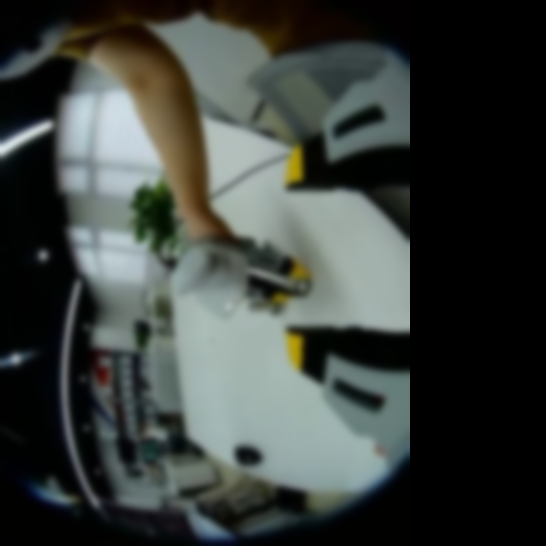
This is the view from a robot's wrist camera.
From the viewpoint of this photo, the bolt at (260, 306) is 286 mm away.
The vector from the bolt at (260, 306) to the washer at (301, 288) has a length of 75 mm.
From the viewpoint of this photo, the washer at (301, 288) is 270 mm away.
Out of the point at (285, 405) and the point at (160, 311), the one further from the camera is the point at (160, 311).
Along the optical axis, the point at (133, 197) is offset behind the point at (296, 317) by 2117 mm.
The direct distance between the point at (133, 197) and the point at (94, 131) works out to 1198 mm.
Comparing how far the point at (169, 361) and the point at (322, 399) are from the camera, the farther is the point at (169, 361).
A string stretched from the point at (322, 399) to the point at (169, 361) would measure 1078 mm.
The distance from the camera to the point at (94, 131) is 1495 mm.
